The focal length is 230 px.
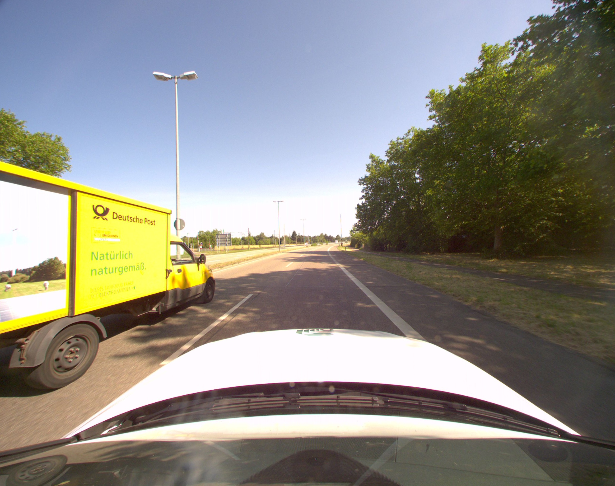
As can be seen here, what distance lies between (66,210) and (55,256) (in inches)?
19.5

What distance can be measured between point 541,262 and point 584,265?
2.14 meters

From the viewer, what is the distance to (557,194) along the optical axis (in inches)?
845

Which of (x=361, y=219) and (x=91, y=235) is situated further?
(x=361, y=219)

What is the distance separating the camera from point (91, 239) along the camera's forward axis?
2.79 m

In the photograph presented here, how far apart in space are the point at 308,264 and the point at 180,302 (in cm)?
1161

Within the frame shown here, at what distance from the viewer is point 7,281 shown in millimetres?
2024

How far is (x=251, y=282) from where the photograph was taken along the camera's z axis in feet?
29.3

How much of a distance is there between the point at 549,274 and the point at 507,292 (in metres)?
6.04

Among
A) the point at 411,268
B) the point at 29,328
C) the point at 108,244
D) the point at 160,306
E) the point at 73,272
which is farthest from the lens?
the point at 411,268

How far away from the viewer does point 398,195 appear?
28.7m

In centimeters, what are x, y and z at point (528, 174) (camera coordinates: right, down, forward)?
(1021, -314, 1084)

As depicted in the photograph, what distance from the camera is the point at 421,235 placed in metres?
29.5

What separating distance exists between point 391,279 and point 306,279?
3464 mm

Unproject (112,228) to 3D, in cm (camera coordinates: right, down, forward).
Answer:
(-268, -17, 309)

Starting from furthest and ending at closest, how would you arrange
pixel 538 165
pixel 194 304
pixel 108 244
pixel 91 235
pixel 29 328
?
1. pixel 538 165
2. pixel 194 304
3. pixel 108 244
4. pixel 91 235
5. pixel 29 328

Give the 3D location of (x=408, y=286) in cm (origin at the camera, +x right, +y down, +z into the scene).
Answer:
(330, 151, 786)

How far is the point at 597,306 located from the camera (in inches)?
206

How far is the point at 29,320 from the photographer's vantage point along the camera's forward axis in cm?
217

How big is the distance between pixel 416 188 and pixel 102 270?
2824 cm

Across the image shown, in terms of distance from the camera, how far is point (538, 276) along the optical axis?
411 inches

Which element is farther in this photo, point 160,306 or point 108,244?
point 160,306
